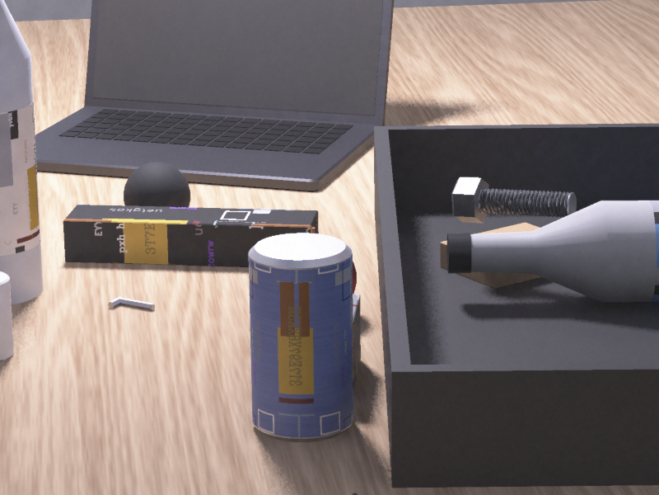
Q1. How far back from the lens is the hex key at (131, 304)?
A1. The distance from the camera to the hex key at (131, 304) is 1.66 metres.

Q2. Is the laptop at (227, 91) set back farther from the camera than the ball at (156, 186)? (Y/N)
A2. Y

Q3. Are the camera and the box at (175, 233) less than 3 metres apart? (Y/N)
A3. Y

Q4. How far is it from the hex key at (131, 304) over to the laptop at (227, 91)?
A4. The real-world distance between the hex key at (131, 304) and the laptop at (227, 91) is approximately 0.57 metres.

Q5. How far is point (91, 145) from where the picture was taken?
A5. The picture puts point (91, 145) at a depth of 2.09 metres.

Q6. Point (156, 258) closer than 1.2 metres to the lens? (Y/N)
A6. N

